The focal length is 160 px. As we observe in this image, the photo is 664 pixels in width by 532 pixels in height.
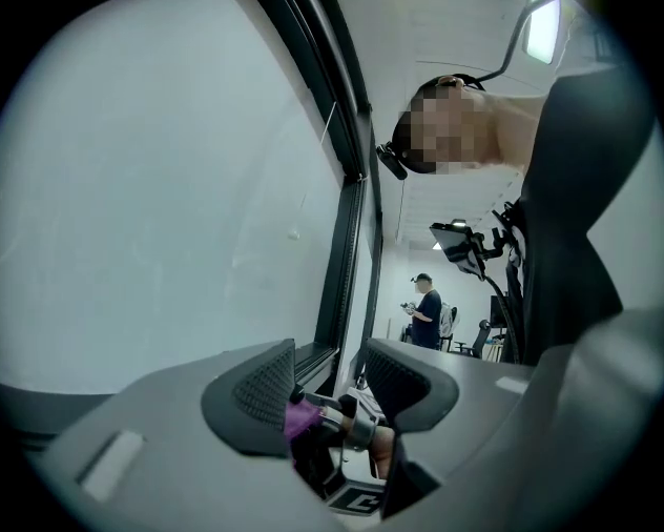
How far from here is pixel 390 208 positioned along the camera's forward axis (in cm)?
260.3

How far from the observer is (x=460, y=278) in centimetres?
316.4

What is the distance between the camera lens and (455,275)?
321.9cm

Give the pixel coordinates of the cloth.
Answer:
(302,421)

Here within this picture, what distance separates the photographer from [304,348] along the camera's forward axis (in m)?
0.49

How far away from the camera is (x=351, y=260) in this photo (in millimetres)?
620

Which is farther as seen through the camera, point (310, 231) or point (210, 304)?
point (310, 231)

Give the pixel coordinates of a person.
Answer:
(424, 310)

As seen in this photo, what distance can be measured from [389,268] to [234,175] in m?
3.60

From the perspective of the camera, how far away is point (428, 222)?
279.9 cm

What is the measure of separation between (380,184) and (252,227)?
2.30 meters

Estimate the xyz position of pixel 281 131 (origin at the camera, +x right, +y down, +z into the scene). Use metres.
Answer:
(-0.115, -0.306, 0.288)

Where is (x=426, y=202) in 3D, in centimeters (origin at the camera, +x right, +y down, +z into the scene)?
(155.0, -104.8, 229.8)

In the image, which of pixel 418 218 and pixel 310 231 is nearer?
pixel 310 231

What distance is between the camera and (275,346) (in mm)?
77

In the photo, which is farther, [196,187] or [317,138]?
[317,138]

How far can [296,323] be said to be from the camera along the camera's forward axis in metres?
0.45

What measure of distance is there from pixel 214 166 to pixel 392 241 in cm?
383.0

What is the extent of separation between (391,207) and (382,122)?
1.51 meters
